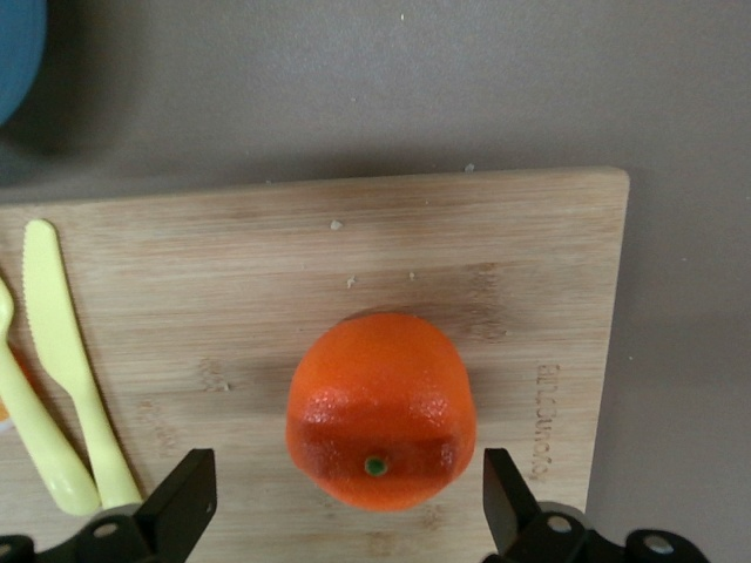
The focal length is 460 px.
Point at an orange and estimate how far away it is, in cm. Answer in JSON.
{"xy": [381, 411], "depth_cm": 14.9}
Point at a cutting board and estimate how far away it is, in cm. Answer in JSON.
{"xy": [352, 283], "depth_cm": 19.1}
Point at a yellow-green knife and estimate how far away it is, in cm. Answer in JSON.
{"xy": [66, 352], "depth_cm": 20.1}
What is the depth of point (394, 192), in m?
0.178
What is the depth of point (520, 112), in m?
0.179
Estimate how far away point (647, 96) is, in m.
0.176
